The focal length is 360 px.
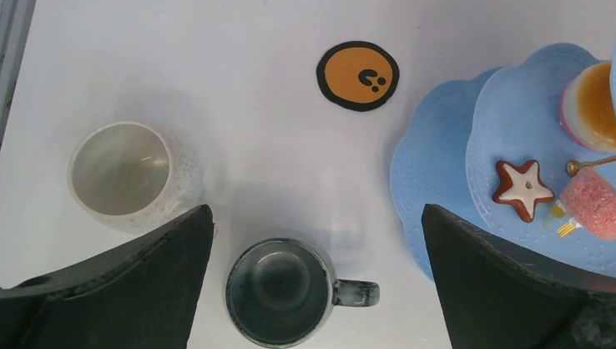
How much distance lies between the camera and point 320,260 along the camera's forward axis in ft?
0.89

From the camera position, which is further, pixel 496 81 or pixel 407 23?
pixel 407 23

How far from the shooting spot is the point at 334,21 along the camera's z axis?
1.310 feet

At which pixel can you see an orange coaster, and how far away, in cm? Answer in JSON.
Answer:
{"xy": [357, 75], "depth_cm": 38.7}

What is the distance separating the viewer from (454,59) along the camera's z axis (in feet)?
1.31

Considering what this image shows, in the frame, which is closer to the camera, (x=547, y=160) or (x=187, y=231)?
(x=187, y=231)

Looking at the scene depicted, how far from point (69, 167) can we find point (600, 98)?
39.8cm

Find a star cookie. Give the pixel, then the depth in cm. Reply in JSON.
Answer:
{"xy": [522, 189], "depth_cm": 26.0}

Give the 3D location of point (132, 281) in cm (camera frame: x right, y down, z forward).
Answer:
(-4.2, 2.6, 8.7)

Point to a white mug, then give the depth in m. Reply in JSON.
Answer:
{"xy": [124, 173], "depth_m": 0.339}

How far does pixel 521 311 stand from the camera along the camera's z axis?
7.6 centimetres

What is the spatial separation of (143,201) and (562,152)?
37.1cm

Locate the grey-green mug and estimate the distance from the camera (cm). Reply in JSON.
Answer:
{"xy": [281, 291], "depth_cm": 34.2}

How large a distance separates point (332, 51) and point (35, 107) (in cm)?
30.9

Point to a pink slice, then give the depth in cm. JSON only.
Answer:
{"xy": [604, 205], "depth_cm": 22.7}

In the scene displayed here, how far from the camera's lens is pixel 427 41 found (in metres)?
0.40

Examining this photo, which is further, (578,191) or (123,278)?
(578,191)

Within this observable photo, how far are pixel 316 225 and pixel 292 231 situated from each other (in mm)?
25

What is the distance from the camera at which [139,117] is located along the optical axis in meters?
0.37

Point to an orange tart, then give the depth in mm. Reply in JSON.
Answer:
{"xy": [593, 108], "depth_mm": 253}

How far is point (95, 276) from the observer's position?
0.257 feet

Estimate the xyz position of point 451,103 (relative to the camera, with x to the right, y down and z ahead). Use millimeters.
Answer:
(154, -77, 377)

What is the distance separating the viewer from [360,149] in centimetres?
37.6
